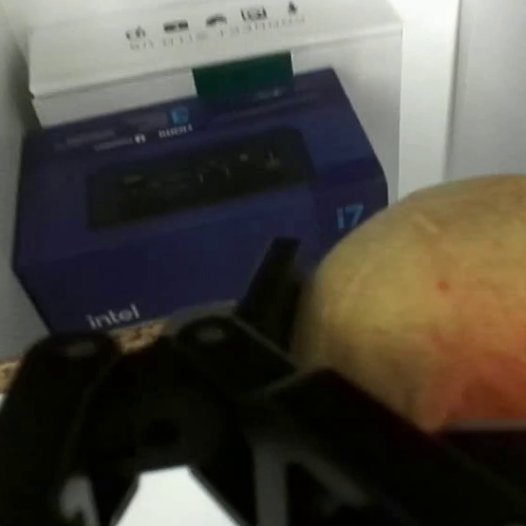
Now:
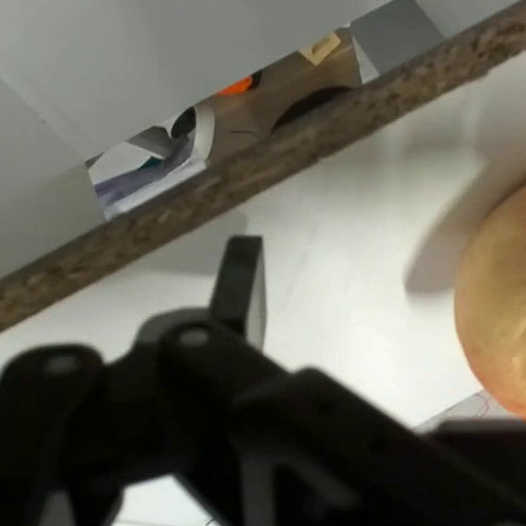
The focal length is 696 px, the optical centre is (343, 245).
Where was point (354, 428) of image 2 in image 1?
on the gripper
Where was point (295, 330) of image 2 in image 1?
out of view
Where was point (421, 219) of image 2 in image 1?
out of view
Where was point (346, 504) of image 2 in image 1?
on the gripper
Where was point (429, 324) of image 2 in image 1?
out of view
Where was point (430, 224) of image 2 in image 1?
out of view
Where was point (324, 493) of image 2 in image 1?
on the gripper
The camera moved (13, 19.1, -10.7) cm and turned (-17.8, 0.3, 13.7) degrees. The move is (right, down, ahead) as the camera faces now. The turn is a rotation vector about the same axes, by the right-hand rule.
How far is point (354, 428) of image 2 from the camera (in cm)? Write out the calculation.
Match in image 1: it moves with the camera, so can't triangulate
Estimated depth: about 8.3 cm
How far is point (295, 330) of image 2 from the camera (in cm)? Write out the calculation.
Match in image 1: out of view, so can't triangulate
Estimated depth: about 20.1 cm
